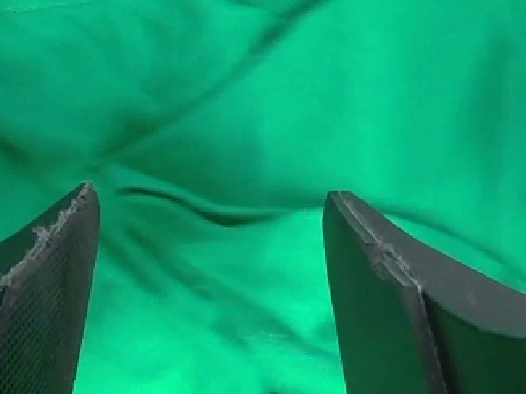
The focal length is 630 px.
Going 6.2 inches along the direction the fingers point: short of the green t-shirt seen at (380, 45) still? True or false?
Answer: false
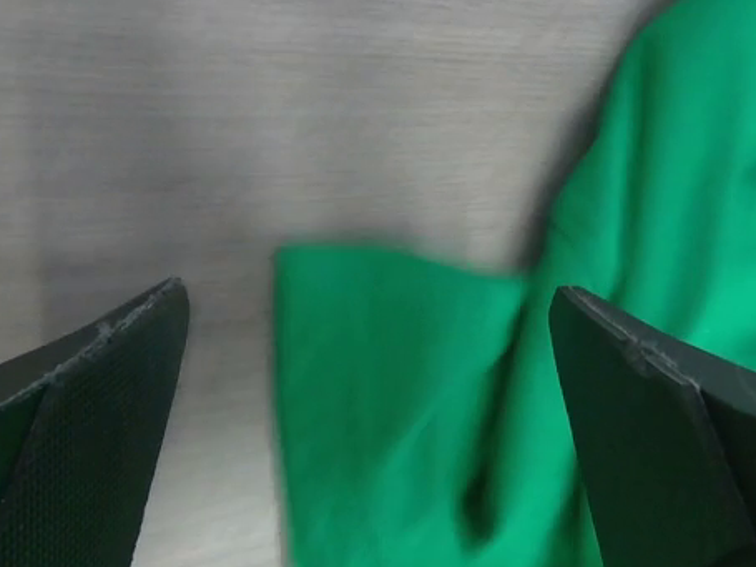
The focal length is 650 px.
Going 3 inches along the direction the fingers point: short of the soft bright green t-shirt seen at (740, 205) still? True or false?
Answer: false
